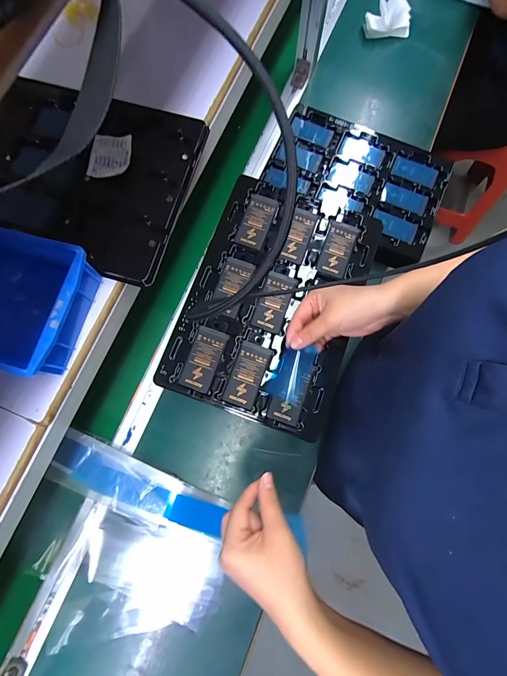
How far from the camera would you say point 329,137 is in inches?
25.42

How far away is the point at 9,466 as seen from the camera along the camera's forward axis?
0.337m

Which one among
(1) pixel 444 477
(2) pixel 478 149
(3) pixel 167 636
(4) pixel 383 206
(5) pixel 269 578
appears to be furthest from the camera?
(2) pixel 478 149

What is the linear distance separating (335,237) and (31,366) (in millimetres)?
401

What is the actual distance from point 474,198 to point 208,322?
57.69 inches

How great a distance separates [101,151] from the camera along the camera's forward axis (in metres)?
0.404

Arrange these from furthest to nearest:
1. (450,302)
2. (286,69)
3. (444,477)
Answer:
(286,69) → (450,302) → (444,477)

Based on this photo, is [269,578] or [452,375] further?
[269,578]

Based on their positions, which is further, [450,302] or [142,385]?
[142,385]

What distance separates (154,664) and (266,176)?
0.805 m

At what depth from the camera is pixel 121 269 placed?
0.381 meters

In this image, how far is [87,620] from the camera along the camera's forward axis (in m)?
0.492

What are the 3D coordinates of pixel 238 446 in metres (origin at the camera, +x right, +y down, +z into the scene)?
(-0.025, 0.184, 0.561)

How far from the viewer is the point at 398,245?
592mm

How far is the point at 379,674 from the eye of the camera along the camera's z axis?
0.264m

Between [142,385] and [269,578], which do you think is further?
[142,385]

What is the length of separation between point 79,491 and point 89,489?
0.015 meters

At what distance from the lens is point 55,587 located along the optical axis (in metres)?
0.511

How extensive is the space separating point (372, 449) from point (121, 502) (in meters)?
0.425

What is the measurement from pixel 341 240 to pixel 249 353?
20.8cm

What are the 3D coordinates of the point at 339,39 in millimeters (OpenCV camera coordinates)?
(185, -644, 718)

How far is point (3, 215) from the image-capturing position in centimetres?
38.4

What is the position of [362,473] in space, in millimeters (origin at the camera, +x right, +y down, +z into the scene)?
(88, 109, 268)
